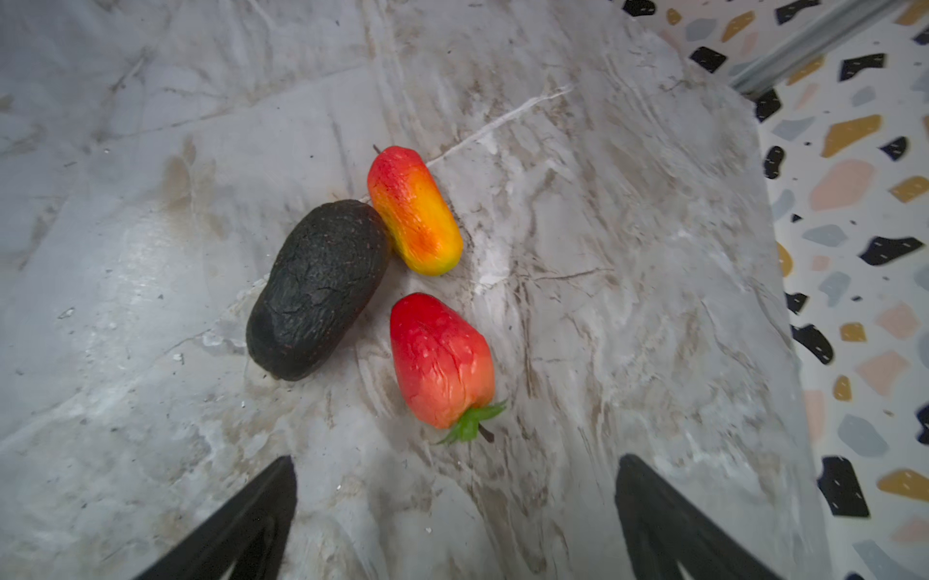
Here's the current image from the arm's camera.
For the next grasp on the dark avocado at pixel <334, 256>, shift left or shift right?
left
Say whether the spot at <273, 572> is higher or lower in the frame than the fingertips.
lower
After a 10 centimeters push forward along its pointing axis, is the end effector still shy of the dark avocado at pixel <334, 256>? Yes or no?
no
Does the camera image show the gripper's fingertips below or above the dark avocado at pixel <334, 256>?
below
